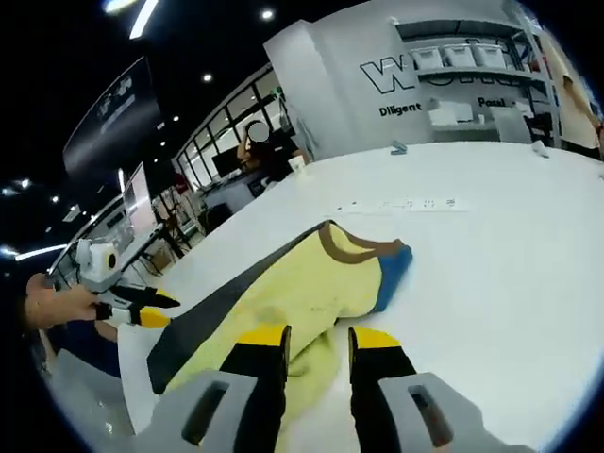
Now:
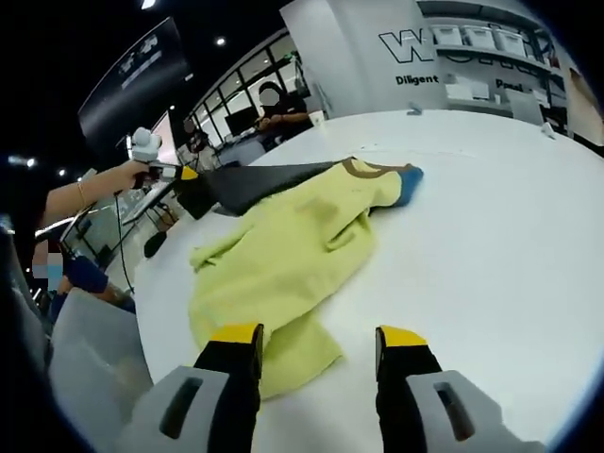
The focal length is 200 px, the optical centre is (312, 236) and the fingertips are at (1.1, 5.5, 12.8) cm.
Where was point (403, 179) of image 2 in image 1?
[383, 273]
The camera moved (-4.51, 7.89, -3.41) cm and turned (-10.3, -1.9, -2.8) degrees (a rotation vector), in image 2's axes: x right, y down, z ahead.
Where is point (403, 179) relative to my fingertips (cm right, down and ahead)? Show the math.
In image 1: (383, 273)
Lens distortion: too large to triangulate
Depth by eye ≈ 24.4 cm
Right of the camera ≈ 12.3 cm
Down from the camera ≈ -7.8 cm
Offset = (right, down, depth) - fingertips = (12.3, -7.8, 24.4) - (1.1, 5.5, 12.8) = (11.2, -13.3, 11.6) cm
Is that point where the fingertips would close? no
